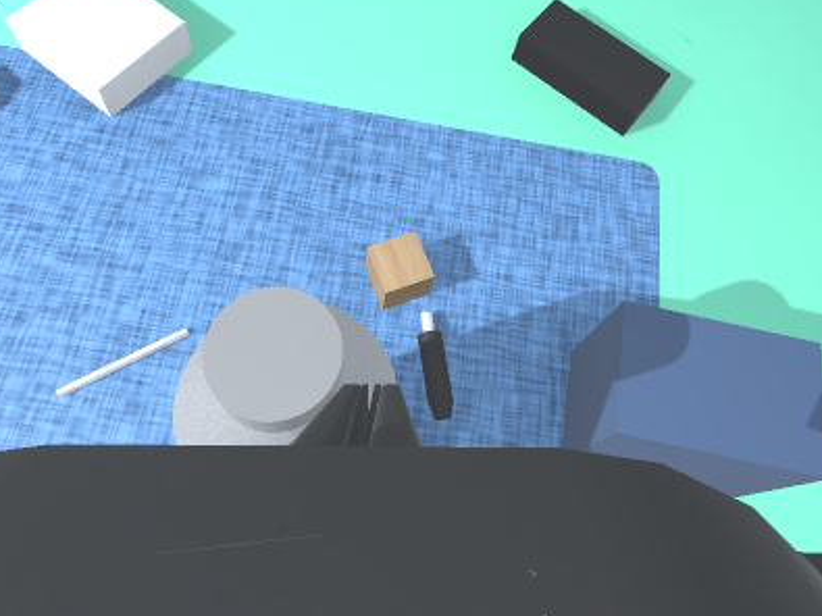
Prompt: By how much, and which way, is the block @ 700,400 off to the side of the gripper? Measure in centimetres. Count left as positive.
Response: -10.8

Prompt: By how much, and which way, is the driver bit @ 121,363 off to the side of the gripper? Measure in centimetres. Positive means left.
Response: +13.2

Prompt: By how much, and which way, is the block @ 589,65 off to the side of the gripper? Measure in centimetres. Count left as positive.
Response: -9.4

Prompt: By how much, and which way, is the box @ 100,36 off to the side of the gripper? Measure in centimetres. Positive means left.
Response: +16.6

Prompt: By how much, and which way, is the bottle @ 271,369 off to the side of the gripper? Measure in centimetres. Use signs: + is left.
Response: +2.6

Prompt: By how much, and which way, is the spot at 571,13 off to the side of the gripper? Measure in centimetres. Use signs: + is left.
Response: -8.6

